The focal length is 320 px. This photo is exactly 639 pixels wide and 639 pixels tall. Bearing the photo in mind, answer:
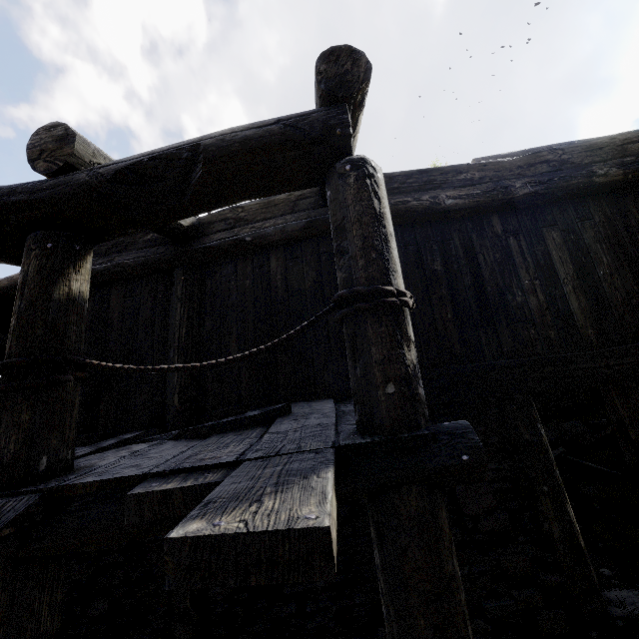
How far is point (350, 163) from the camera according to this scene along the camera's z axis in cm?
212

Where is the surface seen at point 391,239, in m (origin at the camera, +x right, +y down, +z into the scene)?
(0.48, -0.53, 2.12)

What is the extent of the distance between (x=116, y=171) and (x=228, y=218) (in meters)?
2.56

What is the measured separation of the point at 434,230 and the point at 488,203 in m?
0.81

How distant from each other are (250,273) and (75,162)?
2.26 m

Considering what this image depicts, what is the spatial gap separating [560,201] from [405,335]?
4.14m

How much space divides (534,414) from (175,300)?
15.4 feet

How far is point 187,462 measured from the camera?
1.82m

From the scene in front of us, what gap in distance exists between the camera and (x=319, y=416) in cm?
251

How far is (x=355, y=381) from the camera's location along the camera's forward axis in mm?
1921

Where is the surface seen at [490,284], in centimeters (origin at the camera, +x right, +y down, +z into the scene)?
(223, -46, 416)

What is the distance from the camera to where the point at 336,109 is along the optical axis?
7.29 ft

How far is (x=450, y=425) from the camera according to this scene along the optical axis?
1.82 meters

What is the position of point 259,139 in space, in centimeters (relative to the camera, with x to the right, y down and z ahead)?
(-41, -123, 219)

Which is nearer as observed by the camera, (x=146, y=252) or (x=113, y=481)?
(x=113, y=481)

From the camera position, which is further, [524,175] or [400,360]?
[524,175]

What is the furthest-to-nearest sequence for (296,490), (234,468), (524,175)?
(524,175)
(234,468)
(296,490)

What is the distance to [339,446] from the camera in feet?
5.49

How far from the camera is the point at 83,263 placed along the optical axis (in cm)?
235

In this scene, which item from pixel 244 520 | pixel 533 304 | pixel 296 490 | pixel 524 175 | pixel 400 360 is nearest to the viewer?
pixel 244 520

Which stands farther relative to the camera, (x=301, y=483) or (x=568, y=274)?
(x=568, y=274)

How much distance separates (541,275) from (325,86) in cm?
361

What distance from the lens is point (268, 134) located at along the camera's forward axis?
219 cm
